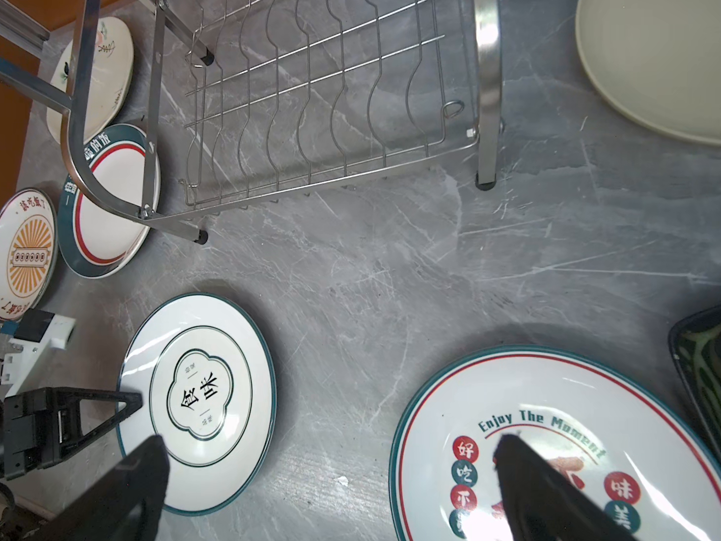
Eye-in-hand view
Question: What distance along the pointing axis separates the jaws from the dish rack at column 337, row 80?
Answer: 33.8 cm

Question: What is the vertical displacement of the dish rack from the gripper axis in the gripper frame?
Answer: up by 9.1 cm

Question: Tell me which way, left or right, the TCP should go for the dish rack.
Answer: right

